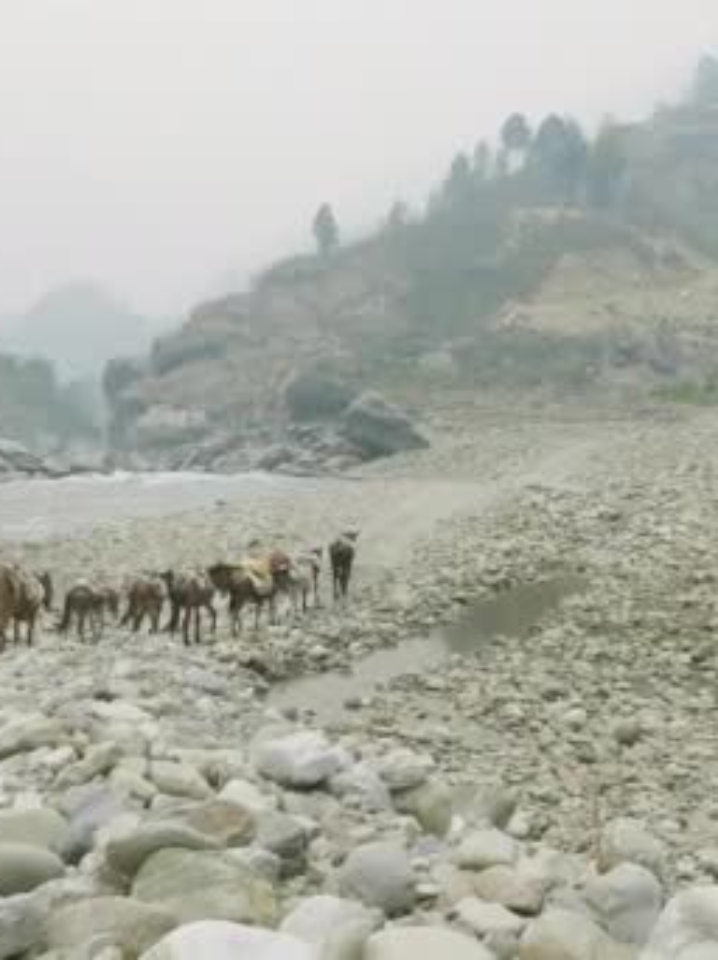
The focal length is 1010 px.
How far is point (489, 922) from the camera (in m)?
5.027
